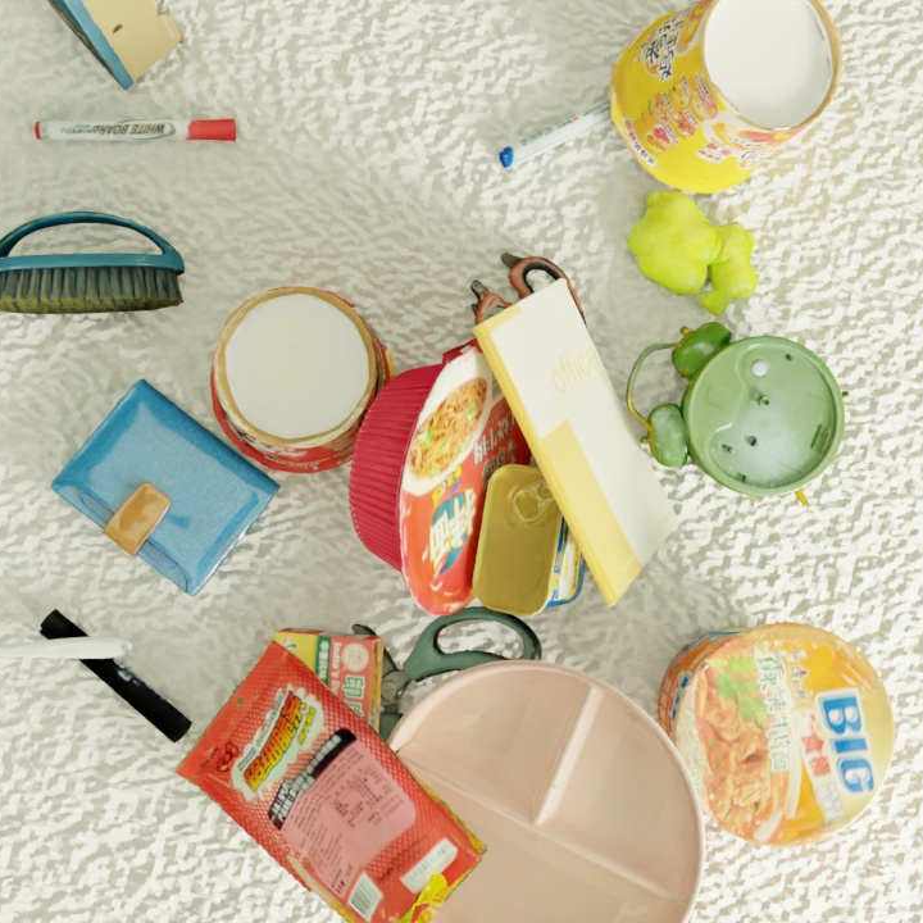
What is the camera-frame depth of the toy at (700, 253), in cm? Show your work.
Edge pixels: (635, 223), (756, 288)
True size across the view ≈ 10.3 cm
Size in the image = √((756 − 635)² + (288 − 223)²) = 137 px
Focal length ≈ 1180 px
Distance from the camera = focal length × true size ÷ size in the image = 1180 × 10.3 ÷ 137 = 88.7 cm
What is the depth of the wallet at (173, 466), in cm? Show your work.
Edge pixels: (93, 432), (237, 543)
True size across the view ≈ 13.2 cm
Size in the image = √((237 − 93)² + (543 − 432)²) = 182 px
Distance from the camera = focal length × true size ÷ size in the image = 1180 × 13.2 ÷ 182 = 85.6 cm
